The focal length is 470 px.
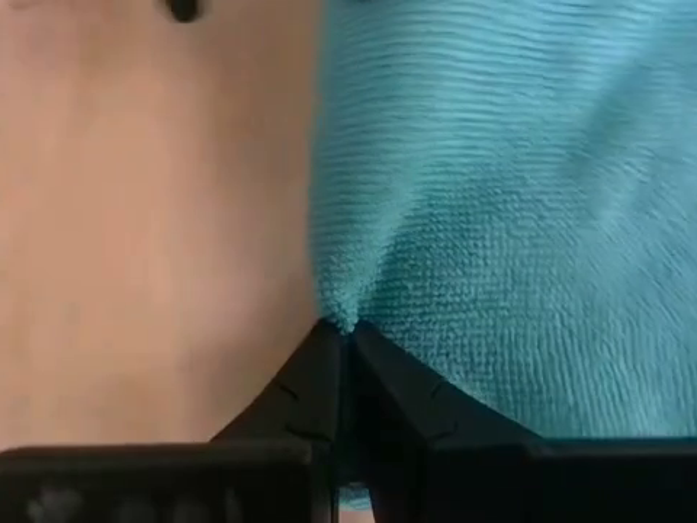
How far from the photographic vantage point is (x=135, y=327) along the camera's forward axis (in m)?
0.104

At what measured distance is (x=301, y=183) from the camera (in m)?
0.111

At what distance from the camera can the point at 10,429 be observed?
9.9 cm

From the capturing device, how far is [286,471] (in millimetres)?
34

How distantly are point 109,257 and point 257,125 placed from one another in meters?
0.047

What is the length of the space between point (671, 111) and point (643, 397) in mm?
69

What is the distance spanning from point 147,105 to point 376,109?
0.055 meters

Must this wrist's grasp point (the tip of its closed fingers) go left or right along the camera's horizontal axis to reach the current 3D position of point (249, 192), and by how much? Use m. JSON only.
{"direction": "left", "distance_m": 0.025}

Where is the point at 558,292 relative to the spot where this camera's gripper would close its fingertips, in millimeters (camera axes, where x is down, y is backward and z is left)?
(-11, -2, -46)

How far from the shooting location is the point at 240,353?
0.105 meters

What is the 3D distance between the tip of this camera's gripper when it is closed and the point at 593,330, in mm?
54

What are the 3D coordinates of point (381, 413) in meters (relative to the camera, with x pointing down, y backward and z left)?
(0.025, -0.079, -0.005)

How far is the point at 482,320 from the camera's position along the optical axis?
10.7 centimetres

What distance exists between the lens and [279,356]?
10.6 centimetres

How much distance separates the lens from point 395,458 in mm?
73

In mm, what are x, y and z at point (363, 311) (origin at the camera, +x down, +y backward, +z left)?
(11, -104, -3)

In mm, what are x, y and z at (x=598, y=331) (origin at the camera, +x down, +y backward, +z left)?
(16, -112, -57)

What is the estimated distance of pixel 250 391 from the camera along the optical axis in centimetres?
10.4

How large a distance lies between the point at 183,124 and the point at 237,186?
2.0 cm

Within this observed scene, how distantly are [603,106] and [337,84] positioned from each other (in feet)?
0.213

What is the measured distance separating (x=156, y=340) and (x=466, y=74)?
0.304 feet
